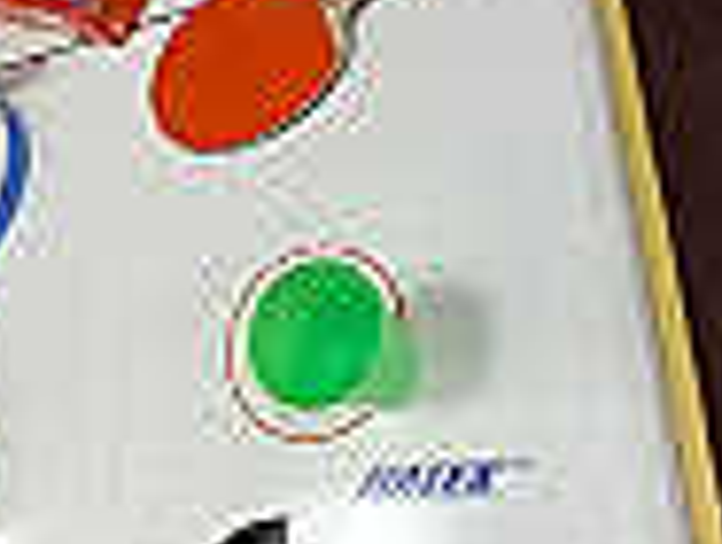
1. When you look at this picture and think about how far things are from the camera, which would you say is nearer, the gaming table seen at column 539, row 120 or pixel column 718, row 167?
the gaming table seen at column 539, row 120
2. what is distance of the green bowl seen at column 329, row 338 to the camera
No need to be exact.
42 centimeters
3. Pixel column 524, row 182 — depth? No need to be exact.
42 centimeters
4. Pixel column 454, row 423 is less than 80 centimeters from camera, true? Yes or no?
yes
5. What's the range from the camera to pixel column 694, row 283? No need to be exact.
106 centimeters
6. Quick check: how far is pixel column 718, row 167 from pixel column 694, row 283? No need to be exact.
20 centimeters
